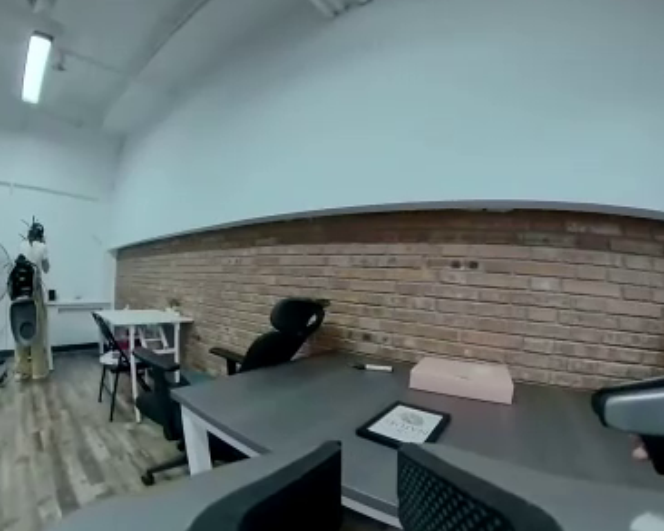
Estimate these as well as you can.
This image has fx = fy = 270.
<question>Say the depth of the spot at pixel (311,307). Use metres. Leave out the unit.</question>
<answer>1.070</answer>
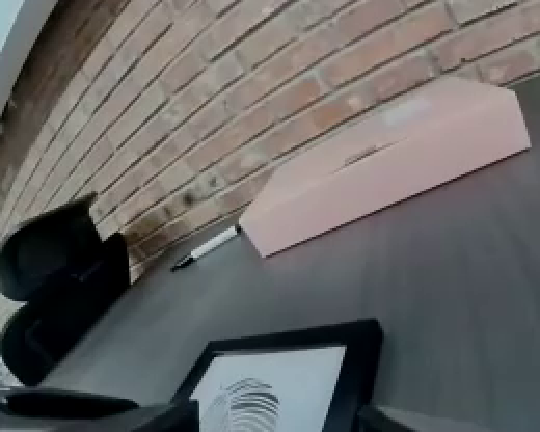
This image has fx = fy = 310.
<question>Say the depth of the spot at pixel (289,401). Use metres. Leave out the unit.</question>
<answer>0.157</answer>
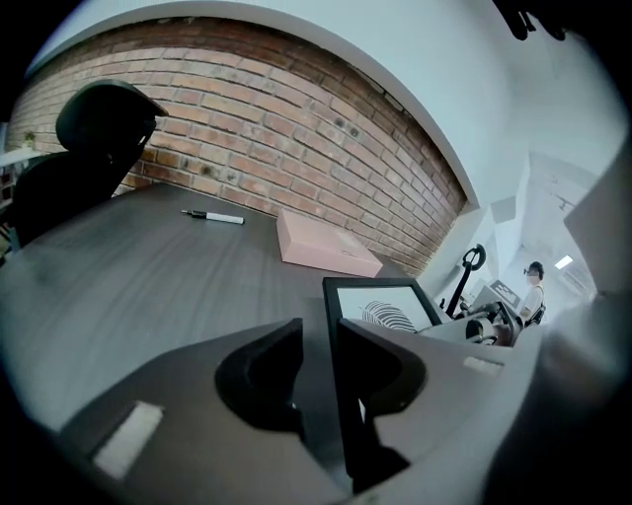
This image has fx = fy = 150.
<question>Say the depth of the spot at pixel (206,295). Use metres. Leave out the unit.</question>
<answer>0.169</answer>
